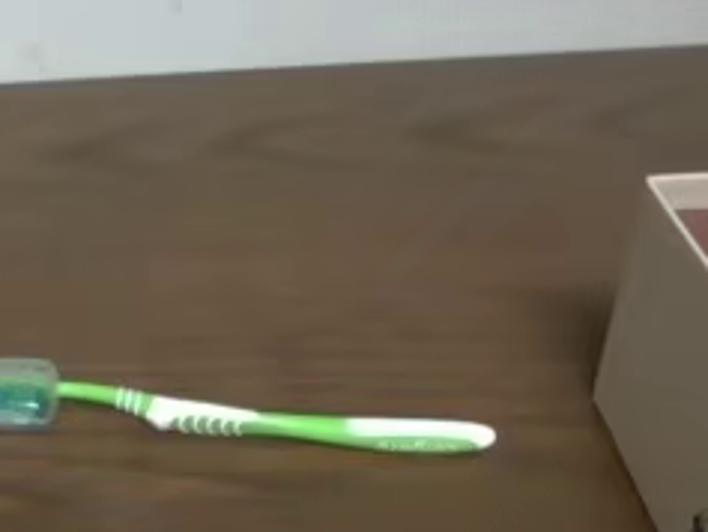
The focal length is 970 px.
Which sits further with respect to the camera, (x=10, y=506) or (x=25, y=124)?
(x=25, y=124)

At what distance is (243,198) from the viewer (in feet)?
1.559

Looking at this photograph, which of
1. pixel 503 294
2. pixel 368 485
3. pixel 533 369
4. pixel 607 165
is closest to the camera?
pixel 368 485

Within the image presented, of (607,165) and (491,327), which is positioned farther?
(607,165)

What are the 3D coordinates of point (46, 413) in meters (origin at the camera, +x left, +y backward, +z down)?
(0.109, -0.334, 0.053)

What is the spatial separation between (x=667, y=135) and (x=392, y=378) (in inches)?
10.26

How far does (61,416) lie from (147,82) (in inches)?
11.49

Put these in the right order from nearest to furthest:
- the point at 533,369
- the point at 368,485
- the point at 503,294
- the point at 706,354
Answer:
1. the point at 706,354
2. the point at 368,485
3. the point at 533,369
4. the point at 503,294

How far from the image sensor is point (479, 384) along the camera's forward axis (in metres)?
0.375

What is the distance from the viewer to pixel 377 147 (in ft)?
1.719

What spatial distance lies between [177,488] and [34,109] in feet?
1.013

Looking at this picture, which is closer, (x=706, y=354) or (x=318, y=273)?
(x=706, y=354)

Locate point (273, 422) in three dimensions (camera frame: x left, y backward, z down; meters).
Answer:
(0.029, -0.342, 0.055)

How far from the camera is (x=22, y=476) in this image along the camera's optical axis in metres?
0.317

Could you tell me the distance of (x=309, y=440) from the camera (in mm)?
344

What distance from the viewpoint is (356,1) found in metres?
0.591

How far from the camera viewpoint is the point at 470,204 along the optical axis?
1.582 ft

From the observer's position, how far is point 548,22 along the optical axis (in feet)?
2.062

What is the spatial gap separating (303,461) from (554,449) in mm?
86

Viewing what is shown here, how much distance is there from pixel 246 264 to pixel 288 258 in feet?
0.062

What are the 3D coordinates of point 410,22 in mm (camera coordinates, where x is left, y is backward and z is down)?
(-33, -607, -149)

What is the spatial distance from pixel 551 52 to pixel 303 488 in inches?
15.95

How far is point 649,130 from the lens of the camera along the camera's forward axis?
0.560m
